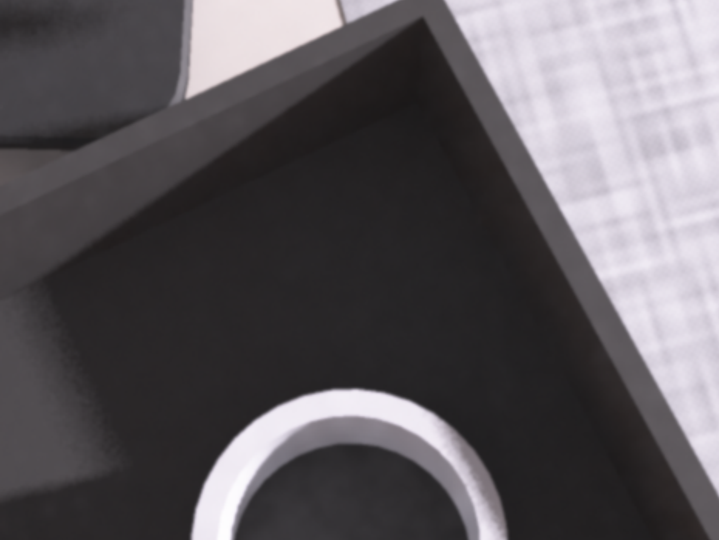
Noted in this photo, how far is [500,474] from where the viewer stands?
0.556 metres

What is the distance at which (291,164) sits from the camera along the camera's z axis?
584 millimetres

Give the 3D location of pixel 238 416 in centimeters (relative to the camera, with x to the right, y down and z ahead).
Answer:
(-3.9, 4.7, 56.2)

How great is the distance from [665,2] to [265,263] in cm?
16.5

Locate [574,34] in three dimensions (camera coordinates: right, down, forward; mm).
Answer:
(73, -80, 599)

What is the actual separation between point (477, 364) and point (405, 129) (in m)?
0.084

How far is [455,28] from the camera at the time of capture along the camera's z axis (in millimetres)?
519

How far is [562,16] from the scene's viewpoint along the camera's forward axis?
601mm

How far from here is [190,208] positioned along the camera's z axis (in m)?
0.579

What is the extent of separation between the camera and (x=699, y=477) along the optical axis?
48.3 centimetres

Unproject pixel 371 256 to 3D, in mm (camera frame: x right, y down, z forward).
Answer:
(4, -5, 576)

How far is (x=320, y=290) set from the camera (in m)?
0.573

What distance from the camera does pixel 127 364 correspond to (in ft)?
1.859

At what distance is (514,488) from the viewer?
55.5 centimetres
